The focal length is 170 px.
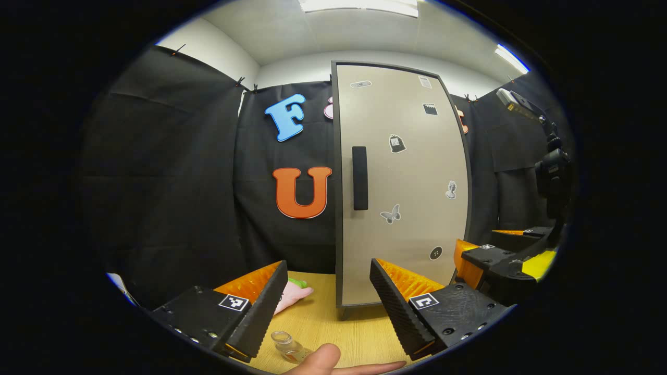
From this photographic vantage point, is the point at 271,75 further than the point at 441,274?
Yes

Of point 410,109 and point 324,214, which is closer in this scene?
point 410,109

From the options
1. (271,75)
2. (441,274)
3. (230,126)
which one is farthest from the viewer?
(271,75)

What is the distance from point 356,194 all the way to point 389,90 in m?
0.326

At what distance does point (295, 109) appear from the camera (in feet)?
2.770

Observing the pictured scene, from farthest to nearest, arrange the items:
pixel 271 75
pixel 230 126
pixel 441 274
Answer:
pixel 271 75 → pixel 230 126 → pixel 441 274

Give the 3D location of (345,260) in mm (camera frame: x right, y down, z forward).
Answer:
(28, 180, 334)

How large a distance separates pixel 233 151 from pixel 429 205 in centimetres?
94.0

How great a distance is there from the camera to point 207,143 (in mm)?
610

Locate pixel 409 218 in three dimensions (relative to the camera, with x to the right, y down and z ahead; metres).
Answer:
(0.171, 0.075, 0.335)

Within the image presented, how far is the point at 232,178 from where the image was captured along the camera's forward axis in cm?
77.9

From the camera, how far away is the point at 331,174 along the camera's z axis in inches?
29.92

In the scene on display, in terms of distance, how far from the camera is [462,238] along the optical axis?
1.080ft

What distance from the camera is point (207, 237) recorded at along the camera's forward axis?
1.891ft

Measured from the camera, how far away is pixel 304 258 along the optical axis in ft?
2.478

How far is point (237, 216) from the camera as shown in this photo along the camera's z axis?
2.541 ft

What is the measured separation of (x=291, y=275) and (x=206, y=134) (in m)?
0.906

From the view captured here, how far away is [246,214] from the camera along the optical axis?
781mm

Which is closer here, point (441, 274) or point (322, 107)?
point (441, 274)

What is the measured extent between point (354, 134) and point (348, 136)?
0.046ft

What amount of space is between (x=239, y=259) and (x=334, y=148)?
2.761 ft

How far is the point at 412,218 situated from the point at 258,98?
114.7 cm

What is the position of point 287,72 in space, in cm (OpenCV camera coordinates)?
(-36.7, -107.8, 99.0)
